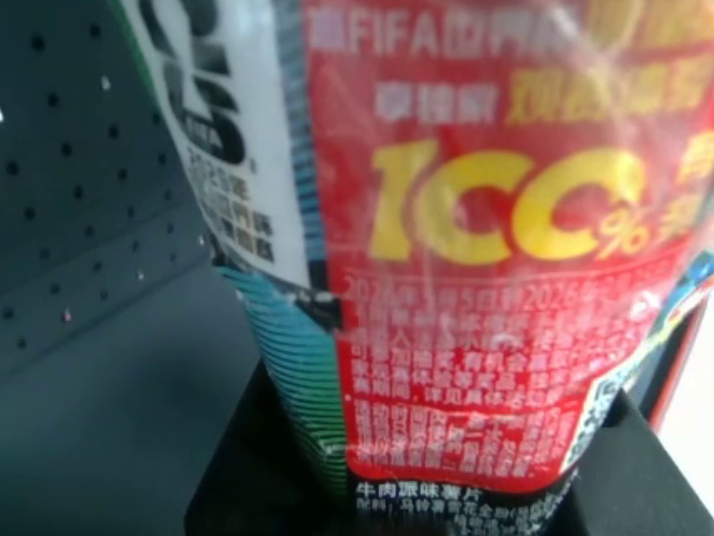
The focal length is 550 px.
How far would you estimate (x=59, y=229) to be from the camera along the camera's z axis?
27.3 cm

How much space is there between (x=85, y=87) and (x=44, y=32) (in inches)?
1.15

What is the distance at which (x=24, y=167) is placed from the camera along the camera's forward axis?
0.24 metres

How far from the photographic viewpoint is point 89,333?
31.9 cm

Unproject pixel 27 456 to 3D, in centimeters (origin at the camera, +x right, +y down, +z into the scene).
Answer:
(-16.2, 9.3, 26.6)

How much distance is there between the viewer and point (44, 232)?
26.7cm

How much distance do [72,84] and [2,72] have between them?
0.03 meters

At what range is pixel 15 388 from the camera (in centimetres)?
28.8

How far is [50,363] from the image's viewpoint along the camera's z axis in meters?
0.30

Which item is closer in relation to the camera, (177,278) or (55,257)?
(55,257)

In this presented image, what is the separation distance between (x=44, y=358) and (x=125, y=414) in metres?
0.06

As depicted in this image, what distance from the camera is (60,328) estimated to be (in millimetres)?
304

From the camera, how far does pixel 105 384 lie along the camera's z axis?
0.985 ft

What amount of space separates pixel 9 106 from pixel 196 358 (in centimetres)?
16.1

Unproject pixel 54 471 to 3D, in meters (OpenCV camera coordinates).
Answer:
(-0.147, 0.099, 0.264)

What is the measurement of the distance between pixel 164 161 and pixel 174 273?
0.08m

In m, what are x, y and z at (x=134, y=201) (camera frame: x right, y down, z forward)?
(-0.122, -0.036, 0.303)

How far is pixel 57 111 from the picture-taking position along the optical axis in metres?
0.24

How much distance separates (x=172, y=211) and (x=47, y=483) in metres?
0.16
